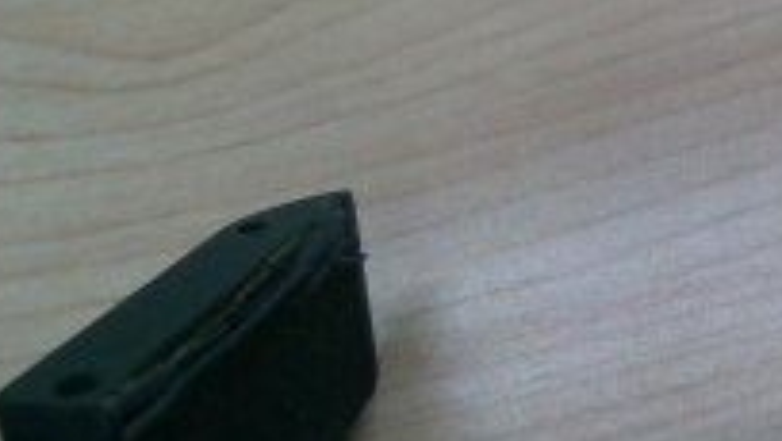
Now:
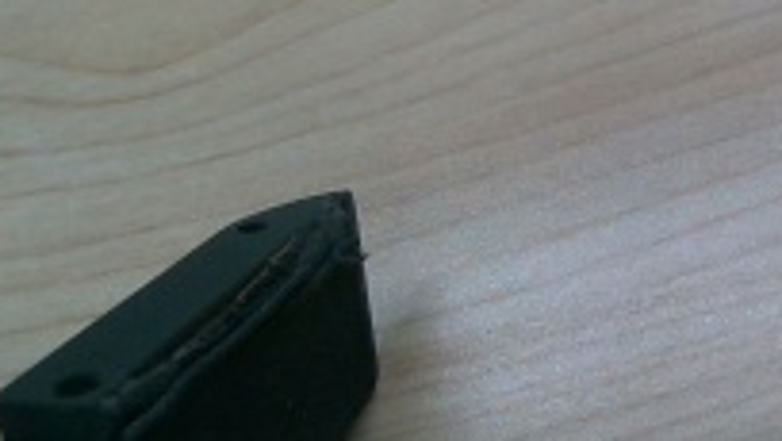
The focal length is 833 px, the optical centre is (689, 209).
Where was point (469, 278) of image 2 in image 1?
[488, 267]
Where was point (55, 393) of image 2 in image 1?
on the gripper
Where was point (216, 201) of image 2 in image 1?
[238, 187]
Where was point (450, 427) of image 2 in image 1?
[468, 414]
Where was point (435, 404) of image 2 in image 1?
[453, 392]
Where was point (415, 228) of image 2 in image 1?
[435, 216]
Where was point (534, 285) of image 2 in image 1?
[553, 275]
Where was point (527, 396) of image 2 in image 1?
[545, 385]
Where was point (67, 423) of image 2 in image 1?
on the gripper
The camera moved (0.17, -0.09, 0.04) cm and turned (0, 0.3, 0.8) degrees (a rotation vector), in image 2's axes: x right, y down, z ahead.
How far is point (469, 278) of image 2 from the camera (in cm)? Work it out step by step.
In image 1: (488, 267)
Lens distortion: small
Without the rotation = (488, 267) rotated by (0, -0.3, -0.8) degrees = (484, 270)
Shift in x = 484 - 469 = 15 px
Pixels from centre = 484 - 689 = -205 px
Depth = (focal length * move right - pixels from centre * move ahead) / shift = (833 * 0.17 - (-205) * 0.04) / 15 = (141.61 - (-8.2)) / 15 = 149.81 / 15 = 10.0 cm
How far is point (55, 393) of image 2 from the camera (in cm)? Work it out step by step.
In image 1: it moves with the camera, so can't triangulate
Estimated depth ~ 5.5 cm
